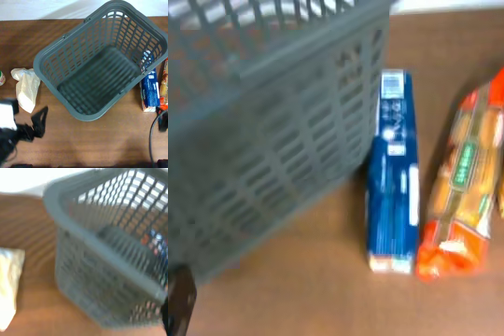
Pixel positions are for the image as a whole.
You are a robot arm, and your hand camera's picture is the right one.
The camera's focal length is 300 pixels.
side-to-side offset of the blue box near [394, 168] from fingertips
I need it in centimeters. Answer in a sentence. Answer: Lining my fingers up with the blue box near [394, 168] takes a sideways move of 4.4 cm right.
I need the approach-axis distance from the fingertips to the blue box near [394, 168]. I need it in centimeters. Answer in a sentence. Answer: Counting only the direction the gripper points, the blue box near [394, 168] is ahead of the jaw tips by 26.7 cm.
